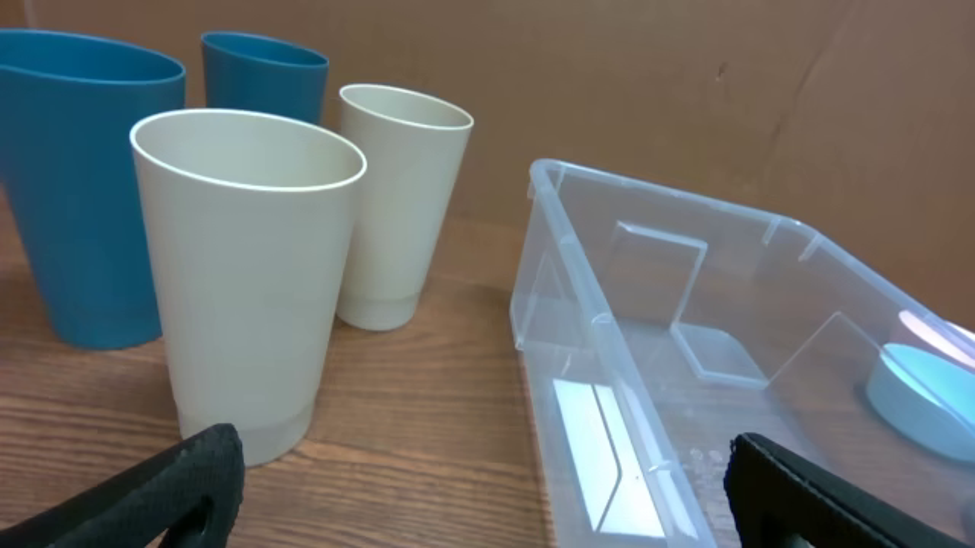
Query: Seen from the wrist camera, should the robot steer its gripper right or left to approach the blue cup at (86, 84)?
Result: left
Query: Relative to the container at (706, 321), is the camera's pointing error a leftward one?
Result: yes
